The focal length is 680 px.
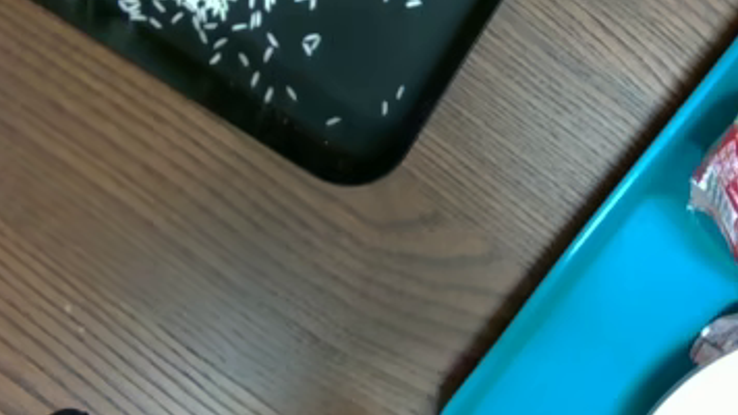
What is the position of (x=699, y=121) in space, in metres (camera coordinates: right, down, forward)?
(0.139, -0.036, 0.272)

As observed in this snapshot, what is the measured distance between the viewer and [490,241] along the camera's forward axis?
29.5cm

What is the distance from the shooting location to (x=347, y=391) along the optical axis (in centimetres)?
31.2

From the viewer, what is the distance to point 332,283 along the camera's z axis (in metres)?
0.30

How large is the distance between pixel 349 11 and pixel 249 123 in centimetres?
6.4

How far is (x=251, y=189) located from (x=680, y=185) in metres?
0.19

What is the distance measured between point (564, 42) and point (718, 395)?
0.16 meters

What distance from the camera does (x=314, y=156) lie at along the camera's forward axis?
29.5 cm

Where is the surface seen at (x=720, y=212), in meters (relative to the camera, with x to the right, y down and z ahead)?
(0.138, 0.002, 0.255)

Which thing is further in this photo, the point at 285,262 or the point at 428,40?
the point at 285,262

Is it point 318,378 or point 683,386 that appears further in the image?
point 318,378

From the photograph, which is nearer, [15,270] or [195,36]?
[195,36]

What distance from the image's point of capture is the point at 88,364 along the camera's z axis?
12.69 inches

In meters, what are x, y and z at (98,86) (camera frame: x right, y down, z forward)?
(-0.118, -0.053, 0.304)

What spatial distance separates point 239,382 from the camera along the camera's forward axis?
0.32 meters

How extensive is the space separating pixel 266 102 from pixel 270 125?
0.033 feet

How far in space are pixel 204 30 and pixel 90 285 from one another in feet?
0.42

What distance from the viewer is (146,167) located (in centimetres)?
30.7

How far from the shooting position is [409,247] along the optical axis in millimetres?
300

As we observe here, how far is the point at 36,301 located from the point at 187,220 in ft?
0.27

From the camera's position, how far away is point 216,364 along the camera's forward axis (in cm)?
31.6
